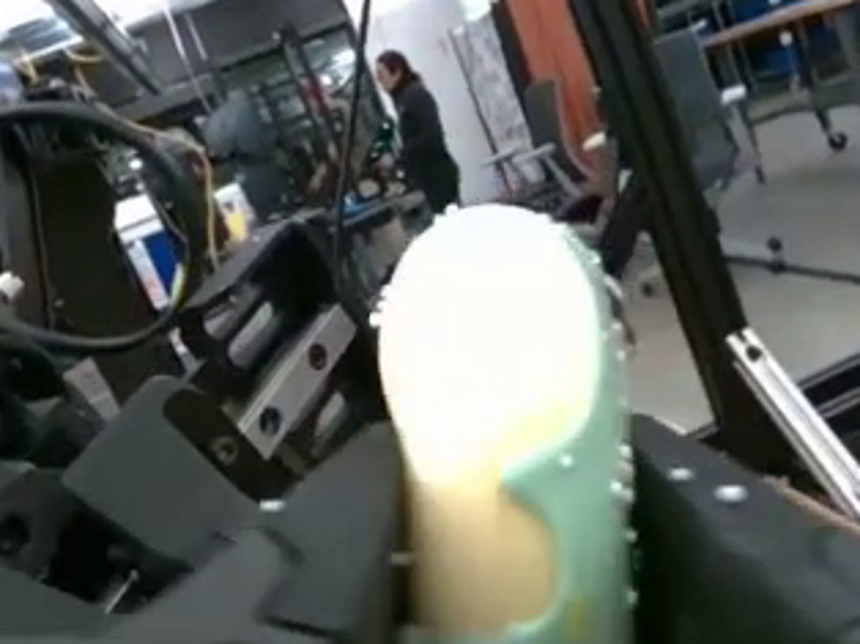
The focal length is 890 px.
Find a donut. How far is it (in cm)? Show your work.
Location: (497, 412)
Endpoints: (408, 496), (629, 480)
Size in the image = sqrt((629 - 408)**2 + (496 - 480)**2) = 222 px
Actual size ~ 2.1 cm
Depth = focal length * actual size / size in the image = 890 * 2.1 / 222 = 8.4 cm
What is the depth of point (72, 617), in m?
0.128
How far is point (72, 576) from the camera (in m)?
0.148
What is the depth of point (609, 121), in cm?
58.4
